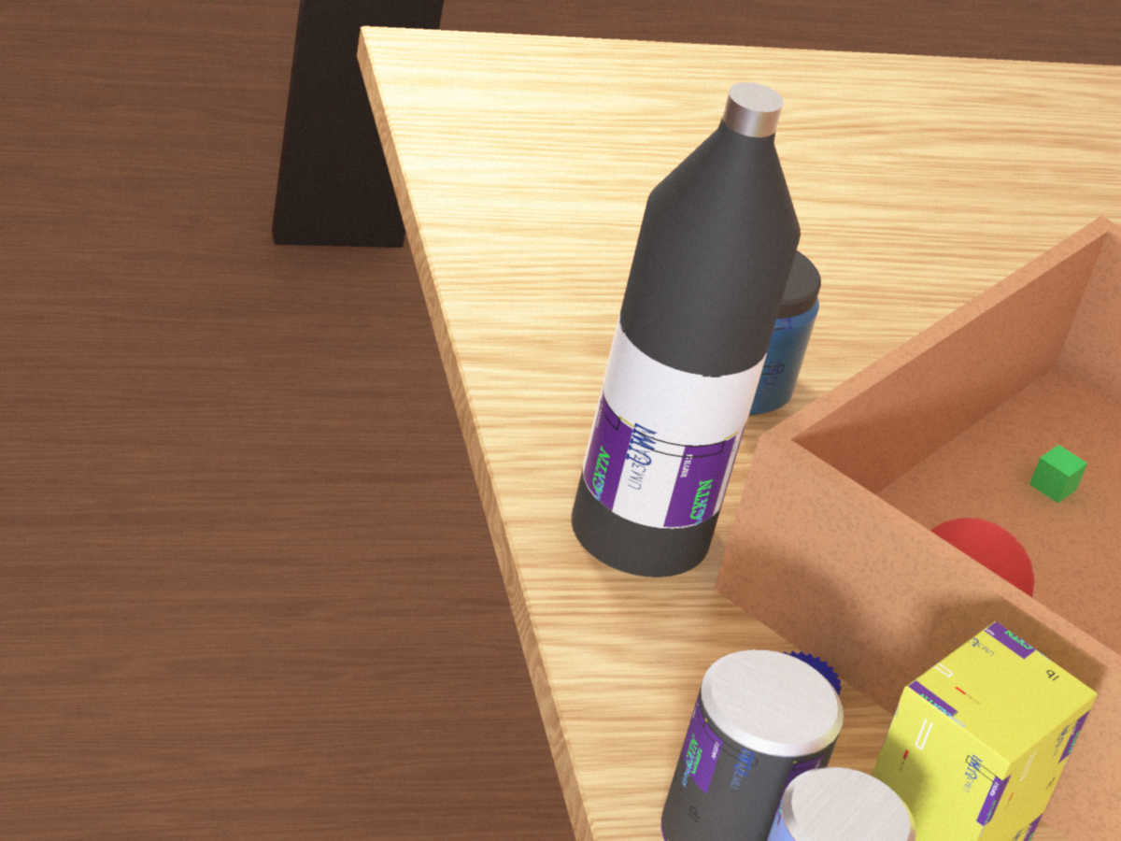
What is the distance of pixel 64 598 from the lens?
263.8 centimetres

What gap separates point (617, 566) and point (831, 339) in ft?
1.04

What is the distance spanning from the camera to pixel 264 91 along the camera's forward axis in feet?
11.72

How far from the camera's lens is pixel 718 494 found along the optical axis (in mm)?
1379

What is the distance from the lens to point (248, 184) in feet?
11.04

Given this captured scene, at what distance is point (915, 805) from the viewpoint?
3.910 feet

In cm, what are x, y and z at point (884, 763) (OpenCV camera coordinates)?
(16.7, 17.8, 119.7)

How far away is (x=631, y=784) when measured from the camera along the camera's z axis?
4.137ft

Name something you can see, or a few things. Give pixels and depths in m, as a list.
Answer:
- block [1057,474]: 1.514 m
- bottle [689,346]: 1.291 m

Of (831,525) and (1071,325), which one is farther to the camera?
(1071,325)

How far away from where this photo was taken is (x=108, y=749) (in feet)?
8.11

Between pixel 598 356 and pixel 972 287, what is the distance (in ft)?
1.06

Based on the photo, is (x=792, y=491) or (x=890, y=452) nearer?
(x=792, y=491)

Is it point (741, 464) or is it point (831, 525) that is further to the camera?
point (741, 464)

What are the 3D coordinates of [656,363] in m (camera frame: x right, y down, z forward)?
(0.054, -0.032, 1.305)

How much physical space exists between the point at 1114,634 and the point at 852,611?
201mm

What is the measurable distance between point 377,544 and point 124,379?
16.67 inches

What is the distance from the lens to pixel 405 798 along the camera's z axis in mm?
2494
